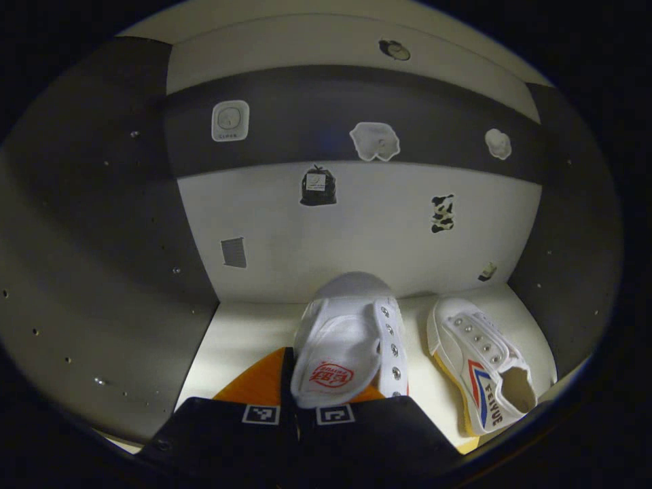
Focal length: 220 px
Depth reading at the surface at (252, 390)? 0.075m
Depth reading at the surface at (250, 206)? 0.202m
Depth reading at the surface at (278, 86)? 0.137m
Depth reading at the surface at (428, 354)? 0.206m
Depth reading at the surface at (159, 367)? 0.122m
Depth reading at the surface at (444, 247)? 0.244m
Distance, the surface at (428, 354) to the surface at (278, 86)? 0.350m
